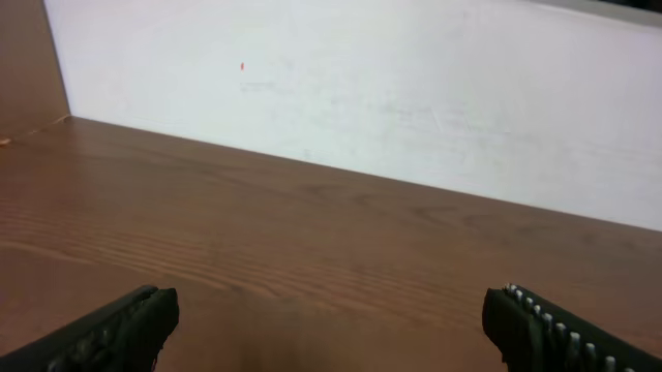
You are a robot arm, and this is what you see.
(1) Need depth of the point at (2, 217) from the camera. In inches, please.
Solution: 16.7 in
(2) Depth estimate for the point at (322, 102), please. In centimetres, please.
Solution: 63.0 cm
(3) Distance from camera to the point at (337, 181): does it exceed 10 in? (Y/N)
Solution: Y
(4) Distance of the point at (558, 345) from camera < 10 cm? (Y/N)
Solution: Y
